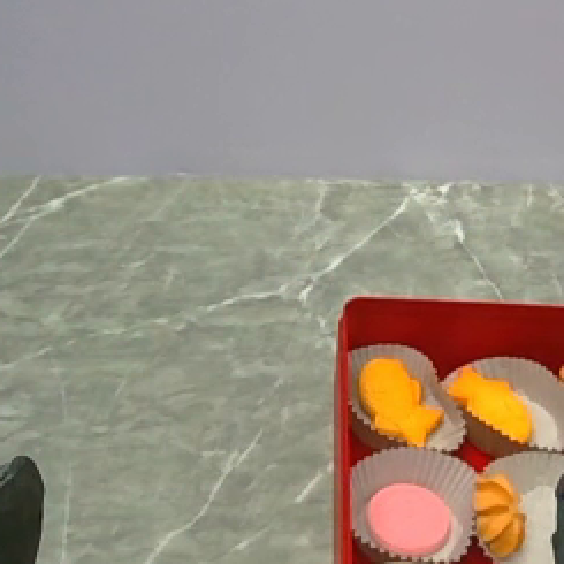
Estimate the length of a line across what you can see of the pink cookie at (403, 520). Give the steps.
Actual size ~ 4.2 cm
Edges: (369, 520), (450, 520)
Apparent size = 450 - 369 = 81 px
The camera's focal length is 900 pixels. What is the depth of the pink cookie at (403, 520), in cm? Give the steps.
Distance = focal length * actual size / apparent size = 900 * 4.2 / 81 = 46.7 cm
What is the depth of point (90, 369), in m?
0.556
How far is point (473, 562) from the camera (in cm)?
45.9
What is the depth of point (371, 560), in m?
0.447
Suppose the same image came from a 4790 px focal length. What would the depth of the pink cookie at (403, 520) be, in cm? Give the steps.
Distance = focal length * actual size / apparent size = 4790 * 4.2 / 81 = 248.4 cm
